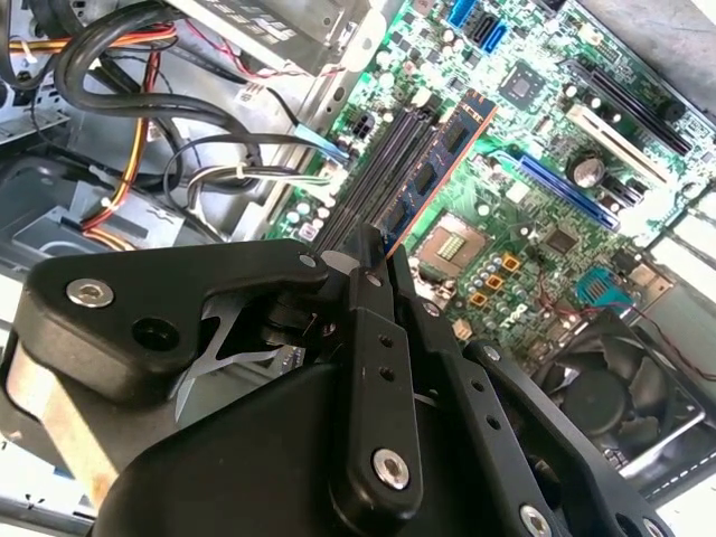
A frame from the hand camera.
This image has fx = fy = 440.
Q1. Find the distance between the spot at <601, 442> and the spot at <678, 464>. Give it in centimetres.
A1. I get 3.7 centimetres.

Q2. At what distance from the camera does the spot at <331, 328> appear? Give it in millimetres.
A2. Estimated at 106 millimetres.

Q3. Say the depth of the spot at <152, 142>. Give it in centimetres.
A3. About 28.2 centimetres from the camera.

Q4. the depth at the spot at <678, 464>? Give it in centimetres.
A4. About 23.1 centimetres.

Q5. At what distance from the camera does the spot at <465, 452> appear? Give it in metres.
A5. The depth is 0.076 metres.

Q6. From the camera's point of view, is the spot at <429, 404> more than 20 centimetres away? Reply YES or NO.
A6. NO

